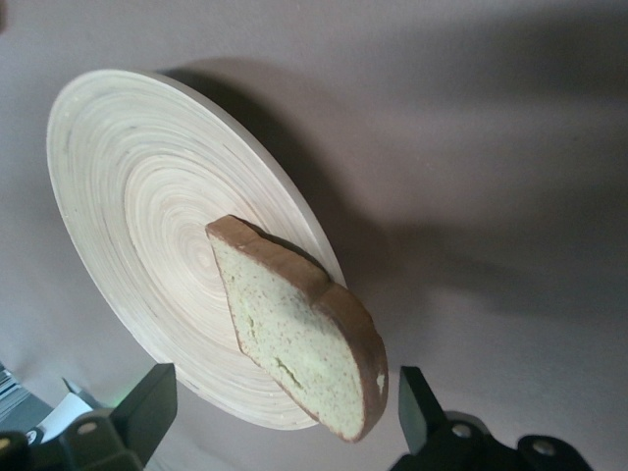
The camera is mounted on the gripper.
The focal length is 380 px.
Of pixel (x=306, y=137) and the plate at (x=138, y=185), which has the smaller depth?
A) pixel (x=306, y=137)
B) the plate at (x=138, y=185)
A
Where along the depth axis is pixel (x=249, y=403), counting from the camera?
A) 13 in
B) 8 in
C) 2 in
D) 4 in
A
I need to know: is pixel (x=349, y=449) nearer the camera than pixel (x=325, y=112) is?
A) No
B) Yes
A
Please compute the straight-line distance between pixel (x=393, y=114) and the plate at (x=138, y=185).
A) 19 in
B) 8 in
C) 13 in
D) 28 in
B
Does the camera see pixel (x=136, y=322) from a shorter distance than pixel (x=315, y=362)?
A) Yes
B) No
B
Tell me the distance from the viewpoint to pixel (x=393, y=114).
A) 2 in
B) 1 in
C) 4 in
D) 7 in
D
